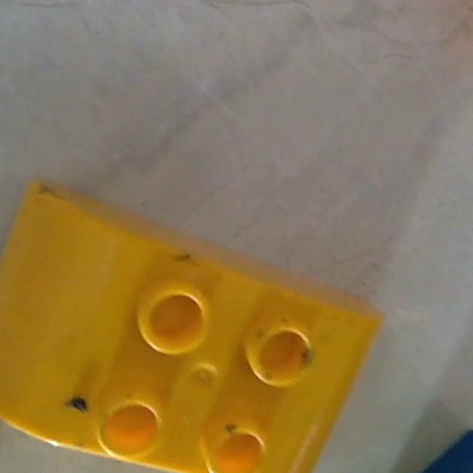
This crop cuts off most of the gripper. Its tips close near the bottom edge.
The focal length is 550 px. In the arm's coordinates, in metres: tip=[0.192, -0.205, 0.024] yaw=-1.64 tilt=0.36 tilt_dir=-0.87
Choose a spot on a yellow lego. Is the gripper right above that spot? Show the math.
Yellow lego: pixel (144, 345)
Spot straight below the gripper: (226, 460)
Error right in the image ≈ -0.014 m
Error up in the image ≈ 0.026 m
Image right, in the arm's axes = (cos(yaw), sin(yaw)) = (cos(-1.64), sin(-1.64)) = (-0.069, -0.998)
Image up, in the arm's axes = (-sin(yaw), cos(yaw)) = (0.998, -0.069)
Move = error right × image right + error up × image up = -0.014 × (-0.069, -0.998) + 0.026 × (0.998, -0.069) = (0.027, 0.012) m
Target = tip + move = (0.192, -0.205) + (0.027, 0.012) = (0.219, -0.193) m
Length of the move = √(0.027² + 0.012²) = 0.030 m
Lined up (within 0.02 m)? 0.030 ≥ 0.02, so no
